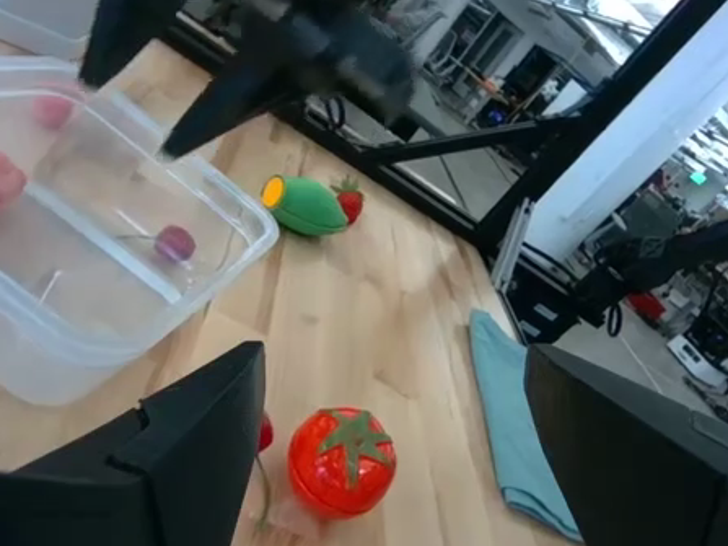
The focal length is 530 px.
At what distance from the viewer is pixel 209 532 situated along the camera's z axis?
0.076 m

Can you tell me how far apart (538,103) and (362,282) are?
412.1 centimetres

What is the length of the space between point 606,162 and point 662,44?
10.870 ft

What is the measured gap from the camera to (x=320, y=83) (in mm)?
226

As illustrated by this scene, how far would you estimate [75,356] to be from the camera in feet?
0.600

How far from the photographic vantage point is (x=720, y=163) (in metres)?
4.112

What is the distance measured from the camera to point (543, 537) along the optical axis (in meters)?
0.389

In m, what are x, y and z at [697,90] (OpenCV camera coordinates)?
(2.159, -1.181, 3.442)

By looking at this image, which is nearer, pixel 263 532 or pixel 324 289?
pixel 263 532

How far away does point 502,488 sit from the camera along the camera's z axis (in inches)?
15.73

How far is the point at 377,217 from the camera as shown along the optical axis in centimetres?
66.5

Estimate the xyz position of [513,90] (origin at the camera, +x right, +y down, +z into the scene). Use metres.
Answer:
(1.176, -1.436, 4.174)

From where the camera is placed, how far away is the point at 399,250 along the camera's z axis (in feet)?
2.072

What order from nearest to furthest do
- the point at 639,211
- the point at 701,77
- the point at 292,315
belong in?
the point at 292,315
the point at 701,77
the point at 639,211

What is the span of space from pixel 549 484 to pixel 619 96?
0.530 metres

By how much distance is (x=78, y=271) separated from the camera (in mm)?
298

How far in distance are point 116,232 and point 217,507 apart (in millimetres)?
306

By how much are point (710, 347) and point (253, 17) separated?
4414mm

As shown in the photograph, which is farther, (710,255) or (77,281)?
(710,255)

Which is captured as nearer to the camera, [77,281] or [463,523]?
[77,281]

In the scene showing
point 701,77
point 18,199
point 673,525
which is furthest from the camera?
point 701,77

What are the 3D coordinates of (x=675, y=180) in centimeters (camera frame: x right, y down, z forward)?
(250.1, -74.7, 428.5)

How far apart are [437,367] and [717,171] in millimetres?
4595
